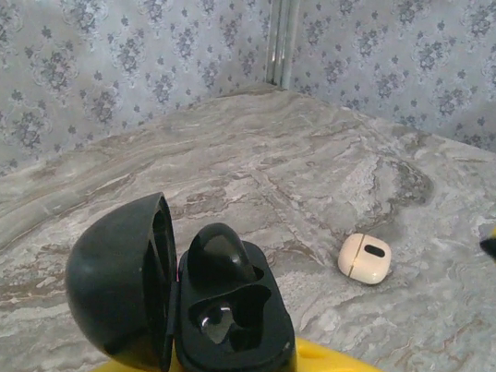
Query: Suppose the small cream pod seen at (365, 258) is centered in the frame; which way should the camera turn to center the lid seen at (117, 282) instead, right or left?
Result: left
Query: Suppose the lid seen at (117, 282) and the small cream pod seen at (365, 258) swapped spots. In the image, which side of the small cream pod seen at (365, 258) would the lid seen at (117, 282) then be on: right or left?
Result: right
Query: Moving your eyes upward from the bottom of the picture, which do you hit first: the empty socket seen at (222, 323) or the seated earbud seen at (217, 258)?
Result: the empty socket
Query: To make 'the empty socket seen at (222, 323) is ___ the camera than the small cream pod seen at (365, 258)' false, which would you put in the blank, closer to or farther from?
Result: farther from
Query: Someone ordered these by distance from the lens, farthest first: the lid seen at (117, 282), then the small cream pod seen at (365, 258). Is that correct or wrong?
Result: wrong
